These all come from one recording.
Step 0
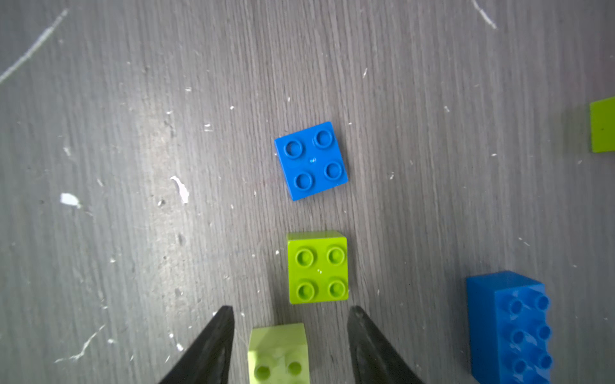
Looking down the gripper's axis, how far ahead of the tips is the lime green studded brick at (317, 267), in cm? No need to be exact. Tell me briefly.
2 cm forward.
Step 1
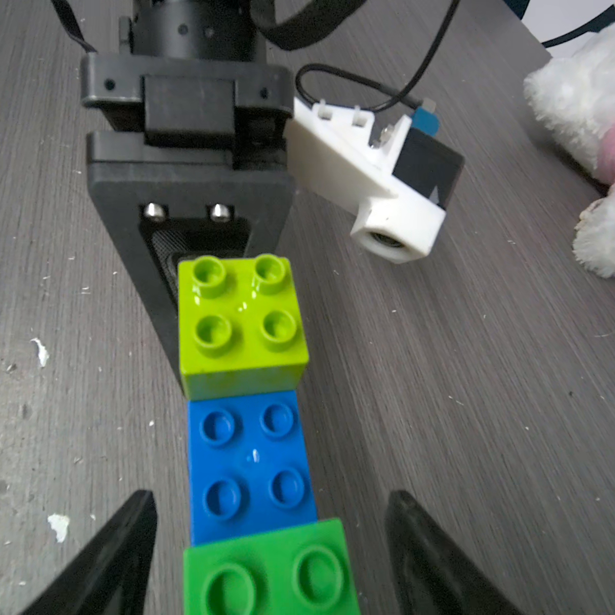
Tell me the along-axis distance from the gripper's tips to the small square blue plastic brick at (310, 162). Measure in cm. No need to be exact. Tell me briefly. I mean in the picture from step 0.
About 4 cm along the axis.
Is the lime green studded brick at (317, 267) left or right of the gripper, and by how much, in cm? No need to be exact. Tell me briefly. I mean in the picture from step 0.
1 cm right or so.
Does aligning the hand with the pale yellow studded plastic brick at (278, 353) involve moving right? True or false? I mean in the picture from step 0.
false
